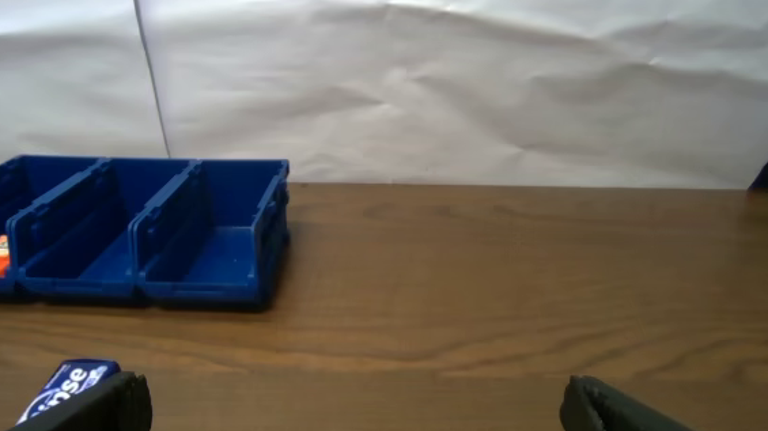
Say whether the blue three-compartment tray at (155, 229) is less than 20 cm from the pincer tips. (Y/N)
N
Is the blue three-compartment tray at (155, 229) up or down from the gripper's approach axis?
down
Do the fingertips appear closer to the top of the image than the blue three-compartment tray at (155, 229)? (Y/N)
N
